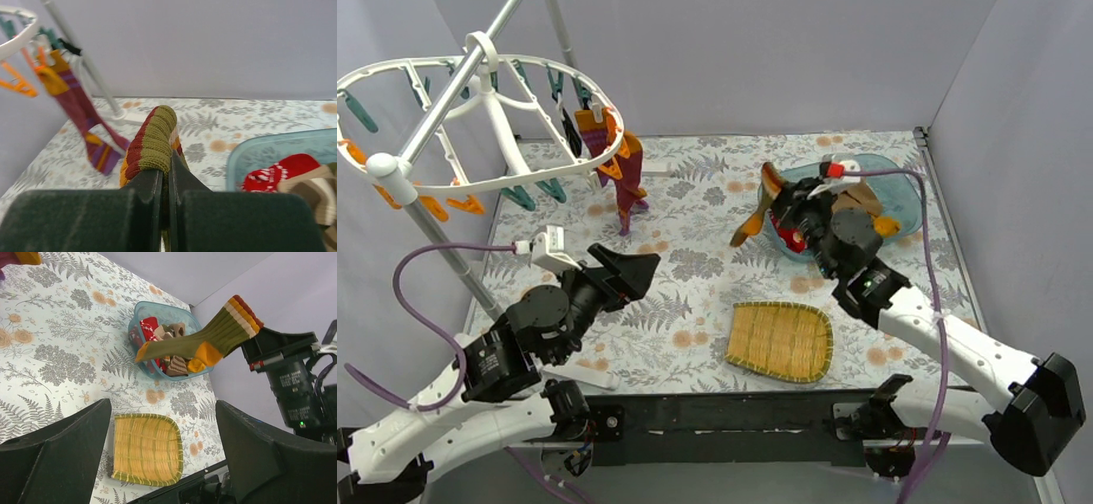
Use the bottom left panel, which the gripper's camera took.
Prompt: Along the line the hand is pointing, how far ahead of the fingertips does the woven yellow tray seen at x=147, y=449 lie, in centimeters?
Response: Roughly 11.0 cm

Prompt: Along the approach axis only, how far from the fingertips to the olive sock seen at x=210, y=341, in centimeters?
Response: Roughly 18.8 cm

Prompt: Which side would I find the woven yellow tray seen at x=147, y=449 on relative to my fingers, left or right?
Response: Left

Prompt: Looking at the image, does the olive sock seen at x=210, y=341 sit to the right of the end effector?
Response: Yes

